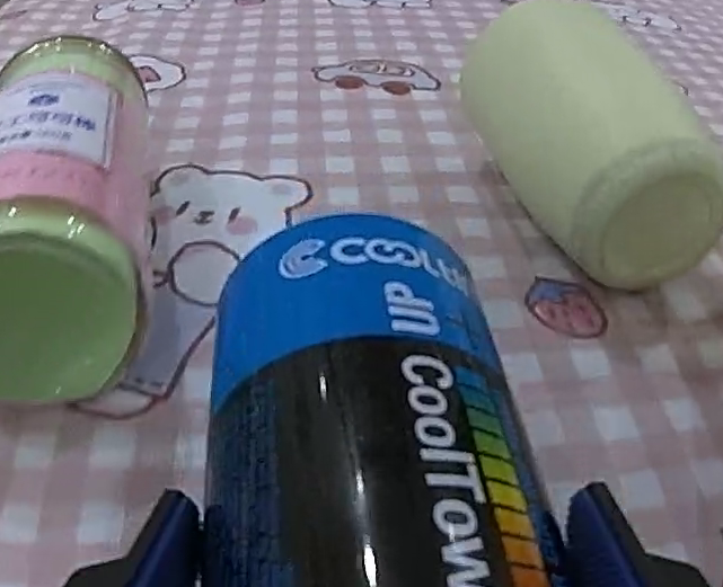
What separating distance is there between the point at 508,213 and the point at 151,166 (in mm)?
154

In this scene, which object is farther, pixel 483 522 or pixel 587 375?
pixel 587 375

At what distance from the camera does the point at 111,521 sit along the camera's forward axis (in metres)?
0.163

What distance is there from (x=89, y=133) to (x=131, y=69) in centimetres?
7.7

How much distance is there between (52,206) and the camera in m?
0.160

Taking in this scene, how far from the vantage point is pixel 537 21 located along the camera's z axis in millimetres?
245

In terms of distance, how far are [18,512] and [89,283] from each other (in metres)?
0.064

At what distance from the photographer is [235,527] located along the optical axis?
10.1 cm

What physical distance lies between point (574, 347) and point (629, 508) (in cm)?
6.1

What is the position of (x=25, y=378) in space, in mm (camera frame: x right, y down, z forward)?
(-95, 23, 179)

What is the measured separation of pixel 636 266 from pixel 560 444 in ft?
0.232

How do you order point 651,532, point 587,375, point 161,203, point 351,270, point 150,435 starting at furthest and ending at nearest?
point 161,203
point 587,375
point 150,435
point 651,532
point 351,270

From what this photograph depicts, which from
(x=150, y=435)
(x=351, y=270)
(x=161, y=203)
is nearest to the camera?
(x=351, y=270)

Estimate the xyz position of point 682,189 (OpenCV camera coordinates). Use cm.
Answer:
(10.0, -3.3, 20.0)

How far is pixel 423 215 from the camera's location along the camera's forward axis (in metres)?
0.268

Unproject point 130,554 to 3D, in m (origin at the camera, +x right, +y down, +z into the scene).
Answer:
(-0.034, 0.038, 0.093)

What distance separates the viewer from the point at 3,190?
0.521ft

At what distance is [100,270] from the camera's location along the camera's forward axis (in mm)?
165

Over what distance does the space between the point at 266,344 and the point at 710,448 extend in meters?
0.140

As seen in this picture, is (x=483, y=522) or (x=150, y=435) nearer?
(x=483, y=522)

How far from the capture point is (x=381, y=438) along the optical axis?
0.103 metres

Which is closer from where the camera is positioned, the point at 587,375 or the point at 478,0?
the point at 587,375

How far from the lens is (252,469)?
10.6cm
